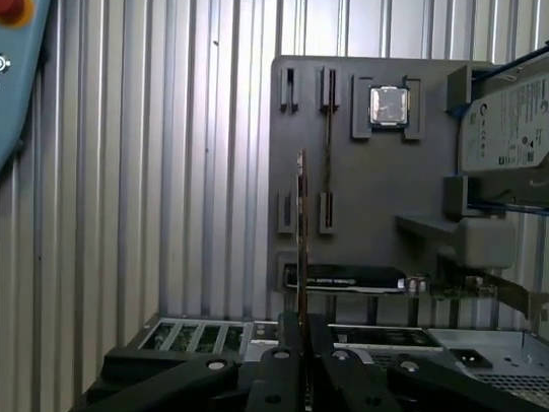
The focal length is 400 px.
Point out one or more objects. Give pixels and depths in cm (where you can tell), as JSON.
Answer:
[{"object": "ram", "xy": [301, 236]}, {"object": "green expansion card", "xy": [415, 284], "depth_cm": 30.5}, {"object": "processor chip", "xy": [390, 105], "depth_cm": 34.8}, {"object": "grey holder tray", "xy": [373, 187], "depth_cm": 36.4}]

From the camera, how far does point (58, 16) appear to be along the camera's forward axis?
356 millimetres

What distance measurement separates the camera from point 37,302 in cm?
37.6

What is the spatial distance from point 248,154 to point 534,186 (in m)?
0.22

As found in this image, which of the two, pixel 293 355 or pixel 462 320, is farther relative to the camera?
pixel 462 320

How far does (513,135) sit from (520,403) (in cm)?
24.4

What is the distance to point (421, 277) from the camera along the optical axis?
31.4 centimetres

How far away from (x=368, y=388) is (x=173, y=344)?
0.25 meters

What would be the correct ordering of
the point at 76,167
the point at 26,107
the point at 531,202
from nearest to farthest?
the point at 531,202 < the point at 26,107 < the point at 76,167

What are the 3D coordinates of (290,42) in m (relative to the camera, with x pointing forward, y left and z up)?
(0.363, -0.015, 0.149)

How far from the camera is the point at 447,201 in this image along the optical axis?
1.169ft

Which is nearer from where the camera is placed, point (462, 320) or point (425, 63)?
point (425, 63)

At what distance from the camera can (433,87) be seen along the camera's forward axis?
0.36 m

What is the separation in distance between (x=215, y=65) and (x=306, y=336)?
290 mm

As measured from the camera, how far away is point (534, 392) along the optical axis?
29.2 centimetres

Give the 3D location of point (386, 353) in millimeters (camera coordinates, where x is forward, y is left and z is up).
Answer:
(311, -87, -115)

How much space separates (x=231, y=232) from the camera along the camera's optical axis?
37.2 cm

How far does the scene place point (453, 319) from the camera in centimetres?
38.1
